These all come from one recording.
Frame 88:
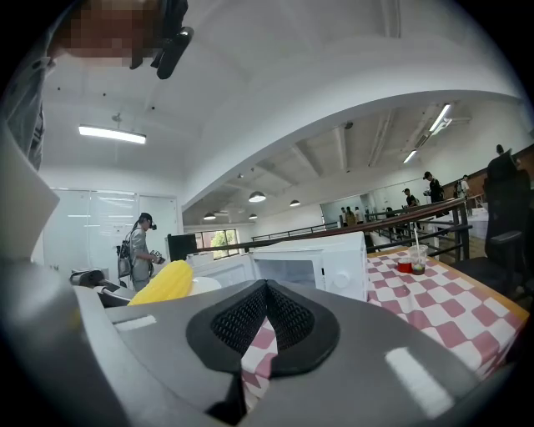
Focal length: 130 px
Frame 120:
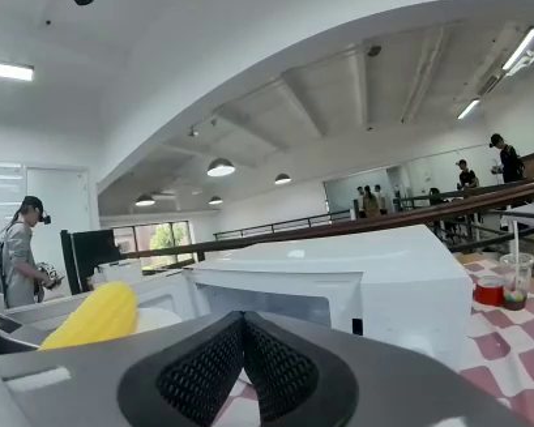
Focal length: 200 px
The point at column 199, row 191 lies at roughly 4.72 m from the camera.
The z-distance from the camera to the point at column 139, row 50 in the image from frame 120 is 1.69 m.
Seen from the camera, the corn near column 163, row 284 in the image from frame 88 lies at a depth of 0.13 m.
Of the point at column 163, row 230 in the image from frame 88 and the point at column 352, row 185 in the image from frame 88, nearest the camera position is the point at column 163, row 230 in the image from frame 88.
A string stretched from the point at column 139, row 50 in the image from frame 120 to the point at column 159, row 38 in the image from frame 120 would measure 0.43 m.
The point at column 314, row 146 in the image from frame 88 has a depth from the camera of 3.23 m.
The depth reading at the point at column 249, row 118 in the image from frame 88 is 1.67 m.
